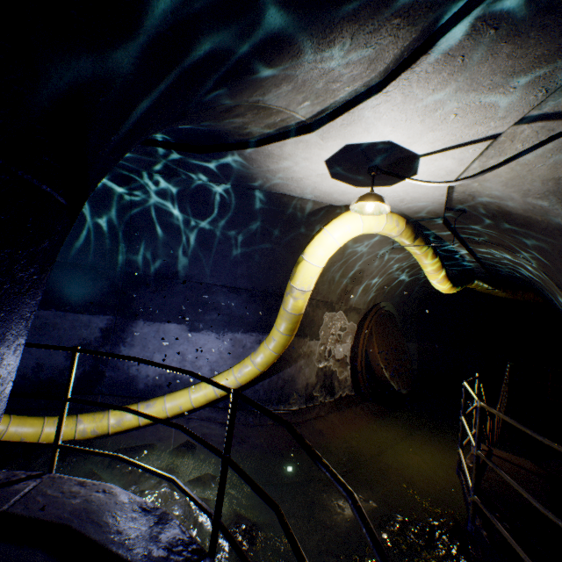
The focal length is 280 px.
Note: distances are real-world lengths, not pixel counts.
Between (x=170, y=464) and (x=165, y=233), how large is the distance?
4.08 m

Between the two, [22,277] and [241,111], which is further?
[241,111]

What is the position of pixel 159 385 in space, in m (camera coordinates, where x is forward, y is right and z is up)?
(5.85, -2.53, -2.18)

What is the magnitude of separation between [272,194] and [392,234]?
2.11 metres

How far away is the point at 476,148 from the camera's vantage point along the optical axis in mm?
2748

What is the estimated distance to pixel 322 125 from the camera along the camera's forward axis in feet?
9.00

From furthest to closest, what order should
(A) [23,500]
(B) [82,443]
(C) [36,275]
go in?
(B) [82,443]
(A) [23,500]
(C) [36,275]

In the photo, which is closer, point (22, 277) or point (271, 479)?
point (22, 277)

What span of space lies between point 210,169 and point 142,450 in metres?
4.74

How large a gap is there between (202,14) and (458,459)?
5574 mm

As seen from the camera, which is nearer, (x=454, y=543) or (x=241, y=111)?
(x=241, y=111)

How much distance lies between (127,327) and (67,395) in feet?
10.2

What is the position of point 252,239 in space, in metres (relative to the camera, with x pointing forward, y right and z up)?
(5.55, -0.56, 0.82)

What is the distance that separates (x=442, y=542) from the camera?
3.63 meters

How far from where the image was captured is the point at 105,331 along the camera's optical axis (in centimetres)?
575

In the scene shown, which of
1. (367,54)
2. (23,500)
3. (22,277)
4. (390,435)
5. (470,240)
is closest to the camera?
(22,277)

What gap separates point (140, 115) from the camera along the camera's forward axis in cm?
125

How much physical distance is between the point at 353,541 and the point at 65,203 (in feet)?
16.3

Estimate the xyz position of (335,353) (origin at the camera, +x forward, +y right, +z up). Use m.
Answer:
(7.47, 1.46, -1.93)

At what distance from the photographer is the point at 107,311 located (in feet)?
18.9

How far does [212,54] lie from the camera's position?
4.33ft

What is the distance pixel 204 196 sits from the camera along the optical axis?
4.95 metres

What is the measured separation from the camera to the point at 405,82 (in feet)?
6.91
